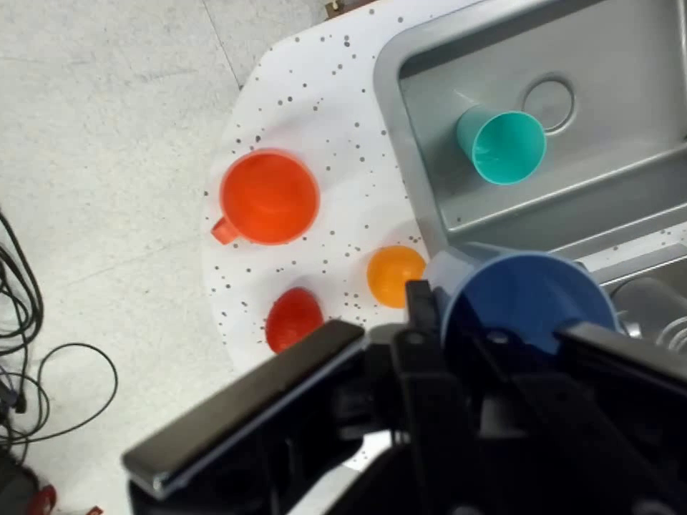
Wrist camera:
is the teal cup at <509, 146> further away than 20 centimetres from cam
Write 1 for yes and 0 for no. 1
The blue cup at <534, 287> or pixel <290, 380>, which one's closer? Pixel <290, 380> is the nearer one.
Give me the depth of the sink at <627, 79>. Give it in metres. It's roughly 0.39 metres from the lens.
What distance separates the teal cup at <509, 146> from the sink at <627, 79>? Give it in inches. Somewhere around 5 inches.
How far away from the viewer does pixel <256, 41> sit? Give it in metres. 0.81 metres from the camera.
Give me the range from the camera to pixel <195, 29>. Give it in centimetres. That's 81 centimetres.
